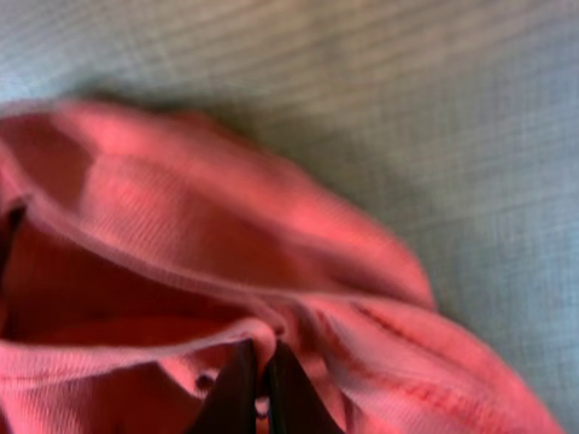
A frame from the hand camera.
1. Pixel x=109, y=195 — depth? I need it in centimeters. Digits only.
8.9
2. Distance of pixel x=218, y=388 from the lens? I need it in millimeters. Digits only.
67
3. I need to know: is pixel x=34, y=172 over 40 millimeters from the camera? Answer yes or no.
Yes.
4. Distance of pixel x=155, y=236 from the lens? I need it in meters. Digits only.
0.089
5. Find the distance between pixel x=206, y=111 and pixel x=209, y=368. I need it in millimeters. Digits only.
63
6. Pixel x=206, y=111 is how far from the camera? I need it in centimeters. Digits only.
9.0
